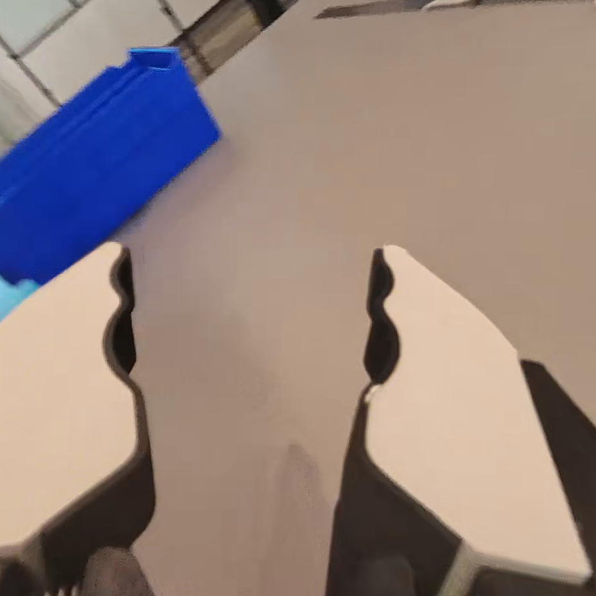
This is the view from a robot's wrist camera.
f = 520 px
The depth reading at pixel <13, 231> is 49.5 centimeters.
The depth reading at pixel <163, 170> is 55.5 centimeters.
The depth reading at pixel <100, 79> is 66.1 centimeters.
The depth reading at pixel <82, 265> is 10.9 centimeters.
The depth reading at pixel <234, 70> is 71.6 centimeters.
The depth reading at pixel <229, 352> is 32.8 centimeters.
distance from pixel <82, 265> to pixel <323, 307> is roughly 21.2 centimeters
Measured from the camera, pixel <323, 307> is 31.2 centimeters away.
